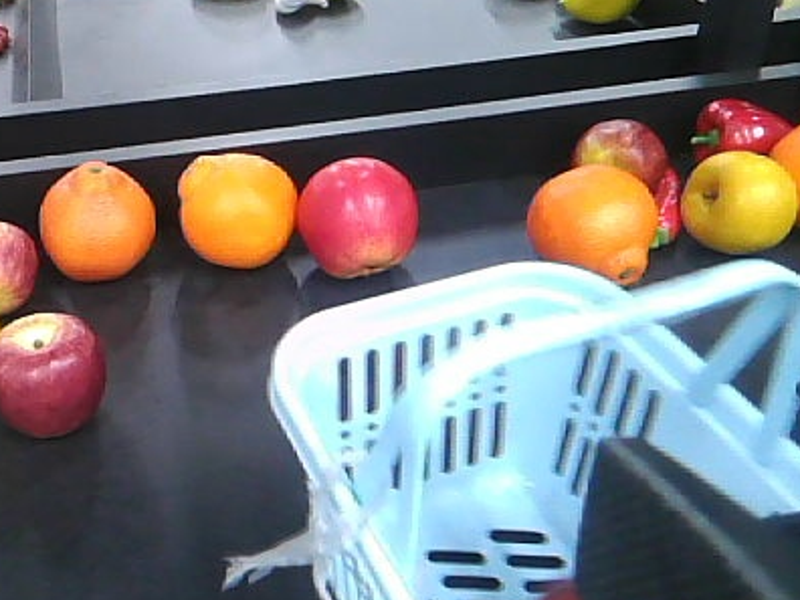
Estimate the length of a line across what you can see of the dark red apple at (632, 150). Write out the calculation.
Real size ~ 7.1 cm
Edges: (582, 135), (667, 162)
Apparent size = sqrt((667 - 582)**2 + (162 - 135)**2) = 89 px
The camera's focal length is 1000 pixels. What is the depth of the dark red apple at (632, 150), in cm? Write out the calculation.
Distance from the camera = focal length * real size / apparent size = 1000 * 7.1 / 89 = 79.8 cm
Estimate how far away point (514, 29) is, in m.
1.176
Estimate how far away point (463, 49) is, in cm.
113.7
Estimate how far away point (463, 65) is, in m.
0.950
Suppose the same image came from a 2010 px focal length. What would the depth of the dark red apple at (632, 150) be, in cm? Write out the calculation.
Distance from the camera = focal length * real size / apparent size = 2010 * 7.1 / 89 = 160.3 cm
